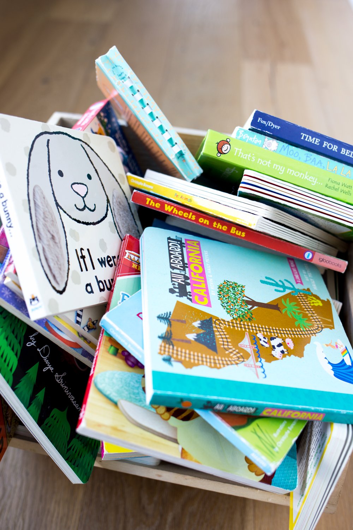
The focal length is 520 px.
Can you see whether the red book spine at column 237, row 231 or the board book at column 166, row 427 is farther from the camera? the red book spine
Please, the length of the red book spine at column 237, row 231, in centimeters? 20.2 centimeters
